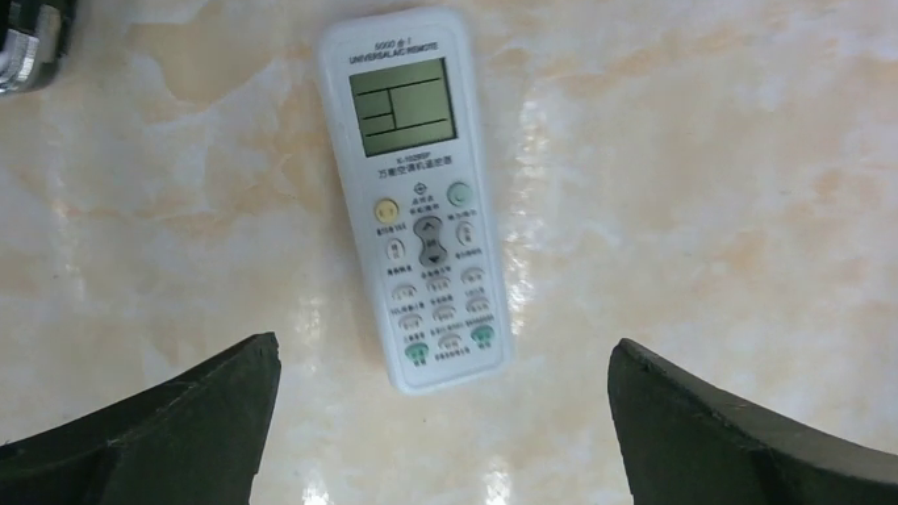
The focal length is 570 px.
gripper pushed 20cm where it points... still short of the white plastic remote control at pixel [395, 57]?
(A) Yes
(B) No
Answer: B
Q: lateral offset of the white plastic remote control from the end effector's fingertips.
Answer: Left 1.3cm.
